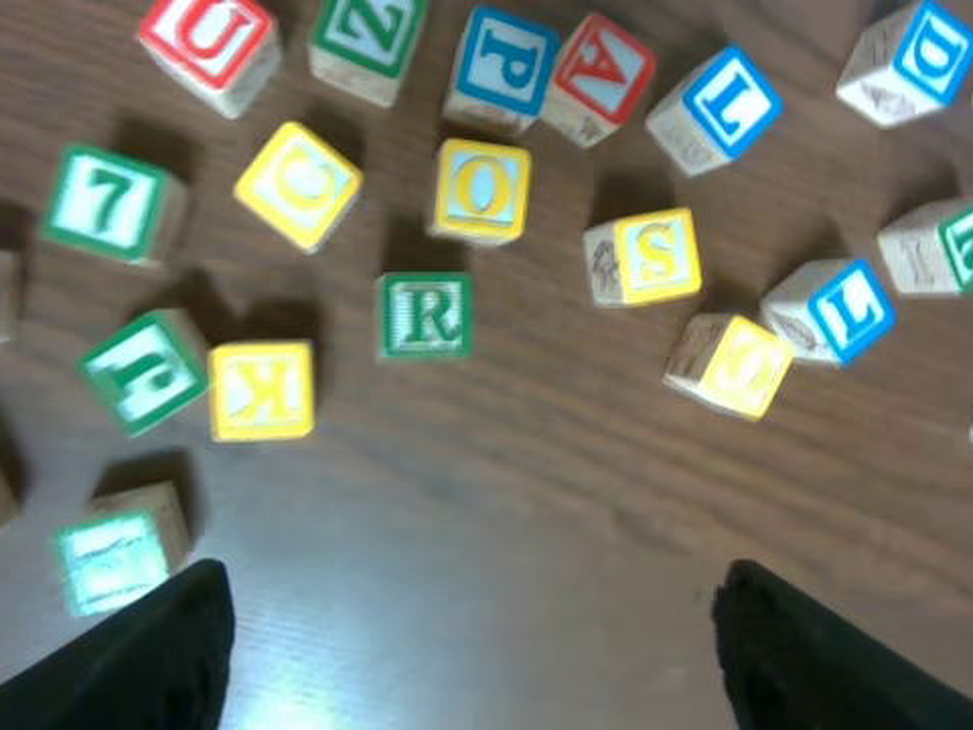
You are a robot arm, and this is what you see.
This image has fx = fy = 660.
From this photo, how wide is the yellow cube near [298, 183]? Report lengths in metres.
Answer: 0.032 m
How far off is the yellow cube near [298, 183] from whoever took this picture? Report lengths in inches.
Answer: 8.3 in
